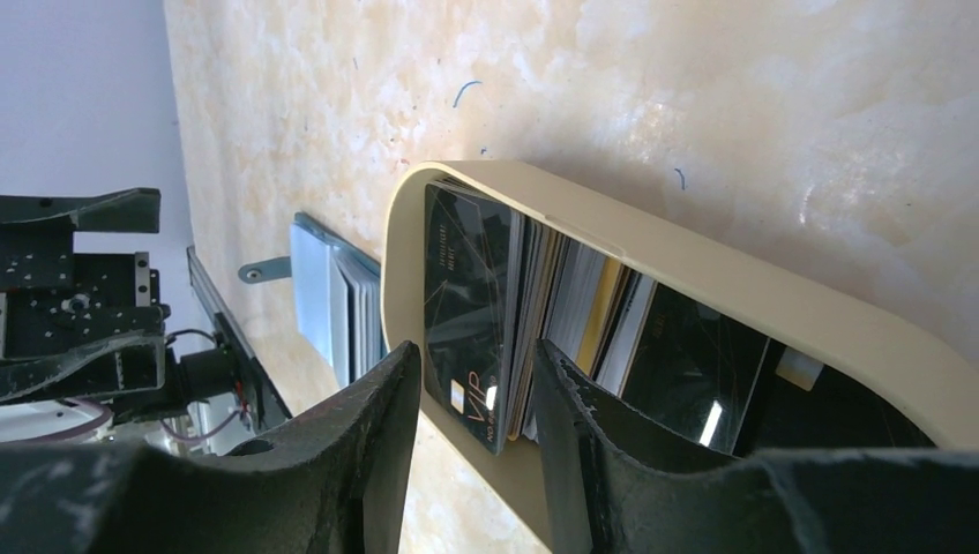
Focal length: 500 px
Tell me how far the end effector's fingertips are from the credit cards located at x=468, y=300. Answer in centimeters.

I'd put it at 2.3 centimeters.

